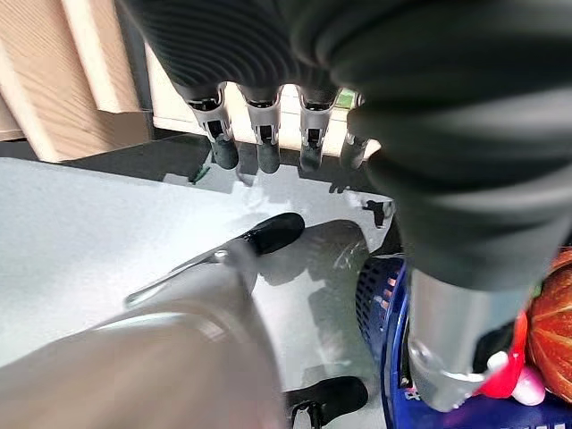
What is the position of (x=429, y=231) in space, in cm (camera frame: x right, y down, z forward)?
(2.7, 0.0, 5.5)

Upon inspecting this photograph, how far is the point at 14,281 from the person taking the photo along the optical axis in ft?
1.958

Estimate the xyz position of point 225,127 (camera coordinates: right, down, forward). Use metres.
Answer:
(-0.034, -0.053, 0.144)

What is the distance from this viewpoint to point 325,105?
12.9cm

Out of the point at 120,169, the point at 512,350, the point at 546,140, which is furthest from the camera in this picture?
the point at 120,169

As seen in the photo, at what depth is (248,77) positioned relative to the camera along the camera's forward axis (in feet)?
0.253

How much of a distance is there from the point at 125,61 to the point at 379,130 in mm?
201

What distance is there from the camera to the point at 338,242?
61.5 cm

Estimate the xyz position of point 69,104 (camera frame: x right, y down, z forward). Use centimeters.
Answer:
(-15.1, -8.5, 19.0)

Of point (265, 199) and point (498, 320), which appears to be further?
point (265, 199)

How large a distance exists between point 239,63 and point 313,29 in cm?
3.1

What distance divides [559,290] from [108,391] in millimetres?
461

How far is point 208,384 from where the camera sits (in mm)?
118

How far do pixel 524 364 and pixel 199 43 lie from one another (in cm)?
52.2

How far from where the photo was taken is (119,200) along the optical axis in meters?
0.593

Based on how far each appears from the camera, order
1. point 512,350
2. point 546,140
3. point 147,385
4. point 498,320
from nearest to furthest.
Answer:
point 546,140 < point 498,320 < point 147,385 < point 512,350

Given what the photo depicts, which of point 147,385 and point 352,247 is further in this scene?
point 352,247

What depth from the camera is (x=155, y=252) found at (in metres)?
0.602

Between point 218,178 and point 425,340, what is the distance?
0.573 m

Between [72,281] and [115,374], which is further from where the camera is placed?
[72,281]

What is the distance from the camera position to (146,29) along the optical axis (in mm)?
62

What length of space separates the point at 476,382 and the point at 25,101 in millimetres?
269

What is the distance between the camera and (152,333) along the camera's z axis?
0.122m
